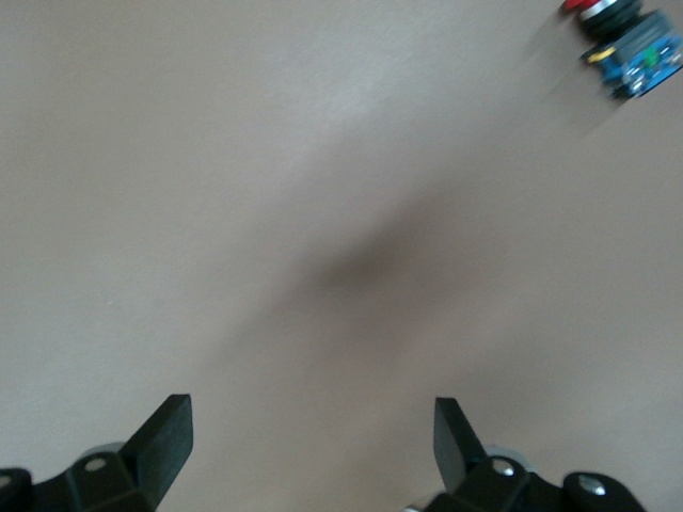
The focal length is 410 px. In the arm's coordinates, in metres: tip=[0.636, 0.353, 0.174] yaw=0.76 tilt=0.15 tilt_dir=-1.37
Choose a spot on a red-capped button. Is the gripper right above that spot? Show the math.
Red-capped button: at (610, 16)
Where the gripper would land: (345, 279)
Error right in the image ~ 0.167 m
Error up in the image ~ 0.180 m
Image right, in the arm's axes = (cos(yaw), sin(yaw)) = (cos(0.76), sin(0.76)) = (0.725, 0.689)
Image up, in the arm's axes = (-sin(yaw), cos(yaw)) = (-0.689, 0.725)
Move = error right * image right + error up * image up = 0.167 * (0.725, 0.689) + 0.180 * (-0.689, 0.725) = (-0.003, 0.246) m
Goal = tip + move = (0.636, 0.353) + (-0.003, 0.246) = (0.633, 0.599) m
Distance to move = sqrt((-0.003)**2 + 0.246**2) = 0.246 m
Lined up (within 0.02 m)? 0.246 >= 0.02, so no
